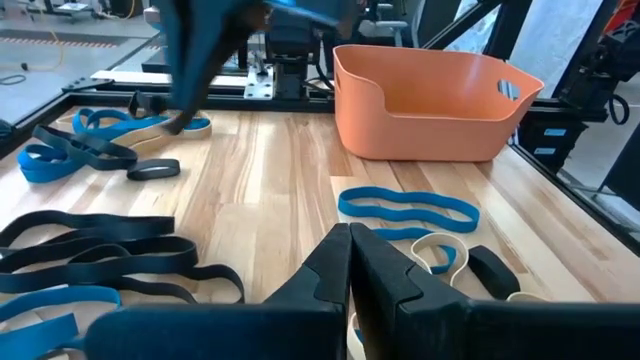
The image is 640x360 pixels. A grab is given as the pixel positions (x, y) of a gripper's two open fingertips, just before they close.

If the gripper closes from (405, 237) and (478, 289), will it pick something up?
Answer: Yes

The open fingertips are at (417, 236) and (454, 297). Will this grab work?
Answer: Yes

